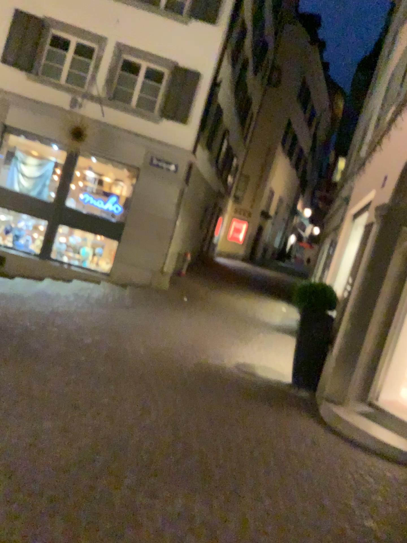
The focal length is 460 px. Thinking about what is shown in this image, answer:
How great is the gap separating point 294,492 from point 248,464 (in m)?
0.39

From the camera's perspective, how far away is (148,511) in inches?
90.7

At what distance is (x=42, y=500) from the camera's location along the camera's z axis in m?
2.15

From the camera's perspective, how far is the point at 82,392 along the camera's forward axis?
3.85 meters

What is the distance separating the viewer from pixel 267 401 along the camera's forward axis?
496cm

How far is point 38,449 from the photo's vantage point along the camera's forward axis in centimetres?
266

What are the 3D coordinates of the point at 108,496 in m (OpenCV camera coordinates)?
(-0.49, 1.19, 2.34)

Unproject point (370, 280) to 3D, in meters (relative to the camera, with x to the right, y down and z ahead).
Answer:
(1.81, 0.15, 4.91)

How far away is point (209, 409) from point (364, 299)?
2100 millimetres

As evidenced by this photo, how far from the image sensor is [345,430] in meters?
4.50

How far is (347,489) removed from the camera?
3158 millimetres

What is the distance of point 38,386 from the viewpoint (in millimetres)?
3762

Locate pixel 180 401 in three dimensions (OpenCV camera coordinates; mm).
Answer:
(-212, 1265, 4262)

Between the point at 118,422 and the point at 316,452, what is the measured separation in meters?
1.67

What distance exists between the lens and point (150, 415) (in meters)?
3.69
